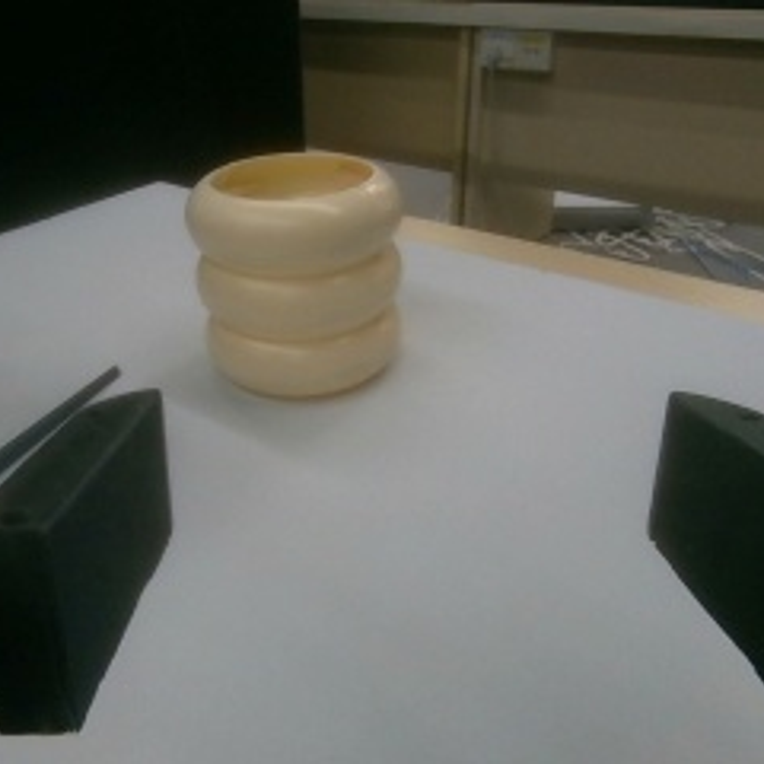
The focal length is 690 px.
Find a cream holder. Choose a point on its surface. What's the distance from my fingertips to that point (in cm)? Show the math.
Where the fingertips would meet: at (401, 422), depth ~ 11.2 cm
Cream holder: at (294, 214), depth ~ 29.2 cm
Ahead = object depth - fingertip depth = 29.2 - 11.2 = 18.0 cm
Right of the fingertips ~ -3.1 cm
Down from the fingertips ~ -7.7 cm
Straight-line distance = sqrt(ahead**2 + right**2 + down**2) = sqrt(18.0**2 + (-3.1)**2 + (-7.7)**2) = 19.8 cm
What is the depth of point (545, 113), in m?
1.56
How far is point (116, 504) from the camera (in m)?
0.08
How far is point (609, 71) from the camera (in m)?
1.45
